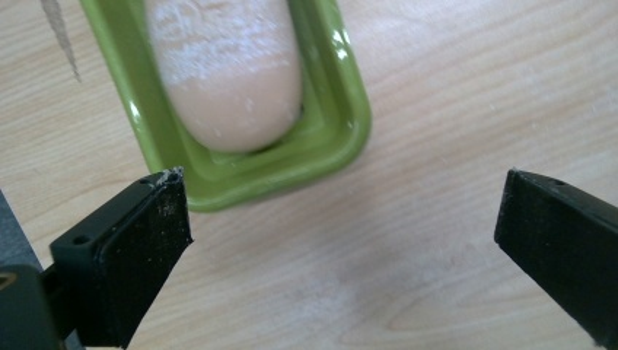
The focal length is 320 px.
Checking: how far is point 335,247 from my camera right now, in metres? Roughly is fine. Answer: 0.16 metres
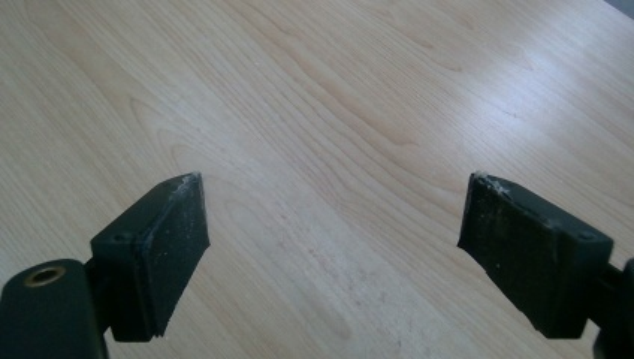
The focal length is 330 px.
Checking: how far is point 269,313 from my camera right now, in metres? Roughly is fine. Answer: 0.16 metres
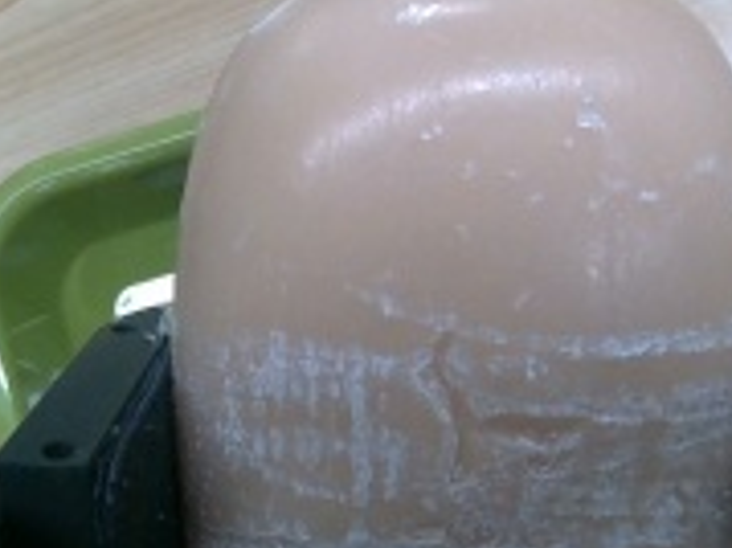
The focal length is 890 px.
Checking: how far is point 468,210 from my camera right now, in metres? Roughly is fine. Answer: 0.07 metres
